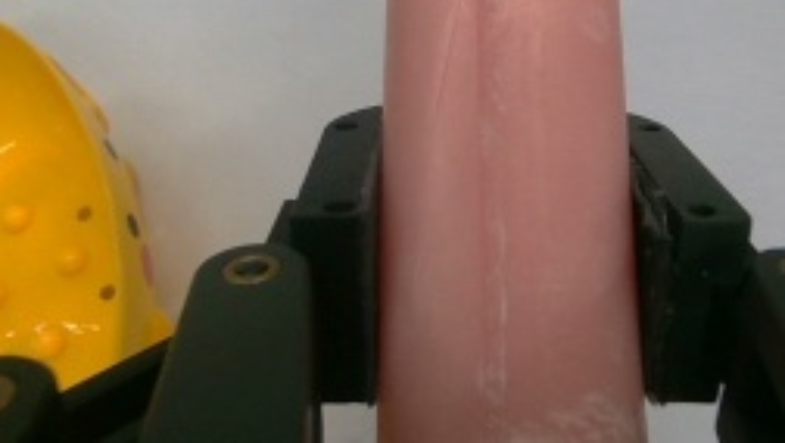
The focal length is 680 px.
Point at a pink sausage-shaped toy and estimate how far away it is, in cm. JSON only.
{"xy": [509, 360], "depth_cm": 7.5}
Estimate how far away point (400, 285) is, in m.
0.08
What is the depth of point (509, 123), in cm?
8.0
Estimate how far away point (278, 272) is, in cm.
7.6
